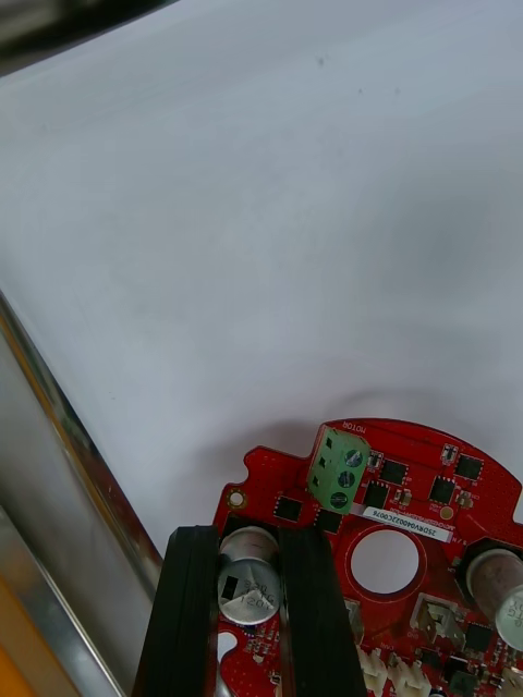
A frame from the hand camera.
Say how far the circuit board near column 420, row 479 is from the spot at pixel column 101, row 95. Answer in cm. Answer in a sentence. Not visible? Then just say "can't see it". They're about 12.5 cm apart.
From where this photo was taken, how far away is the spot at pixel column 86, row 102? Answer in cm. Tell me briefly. Estimated at 10.5 cm.
